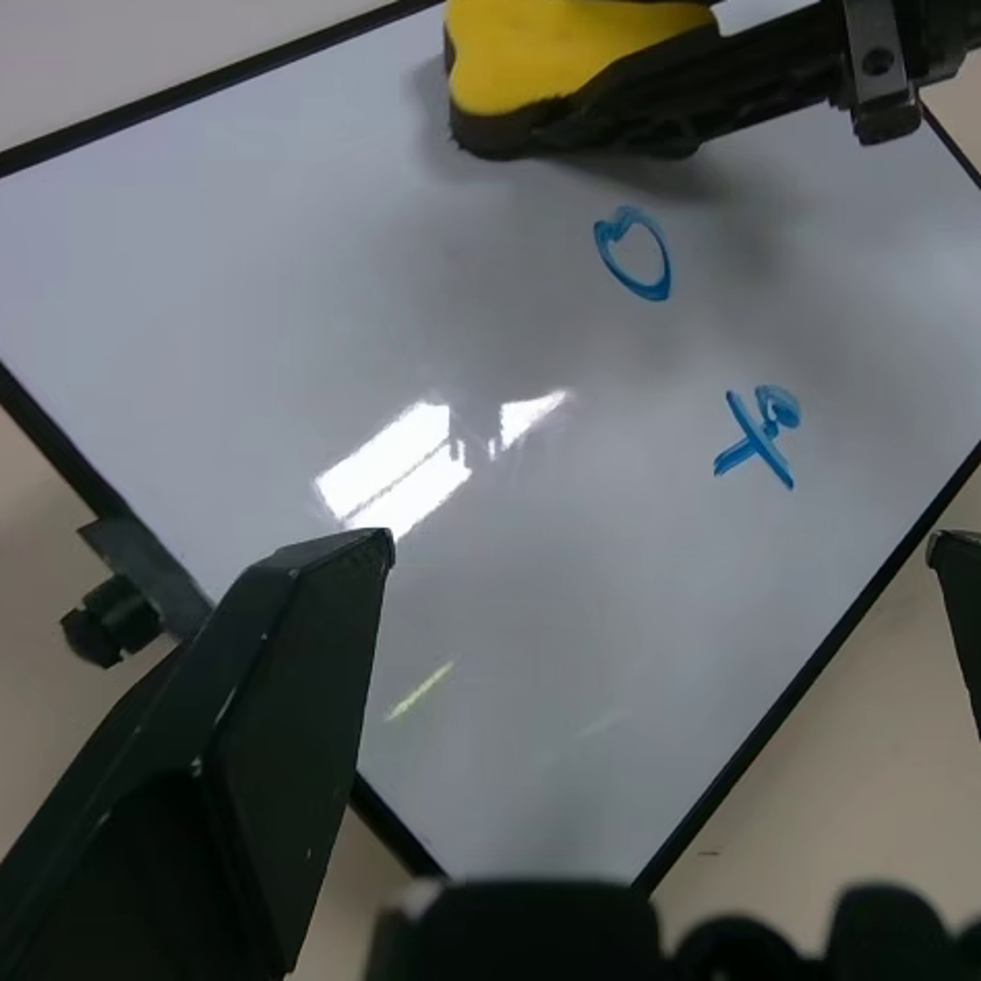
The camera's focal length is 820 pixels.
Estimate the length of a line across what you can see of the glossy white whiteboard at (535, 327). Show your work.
Actual size ≈ 18.3 cm
Endpoints: (297, 62), (830, 655)
Apparent size = √((830 - 297)² + (655 - 62)²) = 797 px
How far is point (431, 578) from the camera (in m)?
0.159
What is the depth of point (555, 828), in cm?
15.9
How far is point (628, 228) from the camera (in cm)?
20.6
